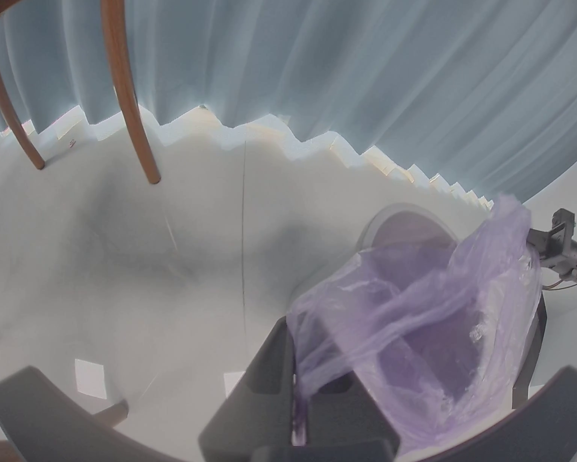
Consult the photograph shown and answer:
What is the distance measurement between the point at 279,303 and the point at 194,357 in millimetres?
167

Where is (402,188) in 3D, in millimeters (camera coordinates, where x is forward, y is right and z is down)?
(632, 415, -150)

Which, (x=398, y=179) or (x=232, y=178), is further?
(x=398, y=179)

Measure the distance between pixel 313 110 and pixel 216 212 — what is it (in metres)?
0.326

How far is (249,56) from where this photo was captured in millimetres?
276

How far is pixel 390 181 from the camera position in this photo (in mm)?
623

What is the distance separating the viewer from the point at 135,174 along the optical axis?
1.104 feet

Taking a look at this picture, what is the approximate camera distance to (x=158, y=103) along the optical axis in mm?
313

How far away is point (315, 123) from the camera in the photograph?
45.4 cm

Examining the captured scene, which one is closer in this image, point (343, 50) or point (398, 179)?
point (343, 50)

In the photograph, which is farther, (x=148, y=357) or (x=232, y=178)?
(x=232, y=178)

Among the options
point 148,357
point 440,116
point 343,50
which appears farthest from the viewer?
point 440,116

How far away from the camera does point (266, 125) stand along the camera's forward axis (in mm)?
526

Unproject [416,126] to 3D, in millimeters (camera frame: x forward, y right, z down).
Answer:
(495, 408, -326)

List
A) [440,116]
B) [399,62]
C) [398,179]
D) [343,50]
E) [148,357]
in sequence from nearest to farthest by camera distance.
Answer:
[148,357] → [343,50] → [399,62] → [440,116] → [398,179]

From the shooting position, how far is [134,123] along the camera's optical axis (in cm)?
21.5

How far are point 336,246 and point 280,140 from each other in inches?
13.09

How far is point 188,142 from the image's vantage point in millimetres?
414

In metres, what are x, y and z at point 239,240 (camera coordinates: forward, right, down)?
(0.362, -0.092, 0.019)

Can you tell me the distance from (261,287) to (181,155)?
338 millimetres

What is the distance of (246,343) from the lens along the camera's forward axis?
11.54 inches

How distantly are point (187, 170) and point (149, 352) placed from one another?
0.351 metres

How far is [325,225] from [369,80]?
0.400 m
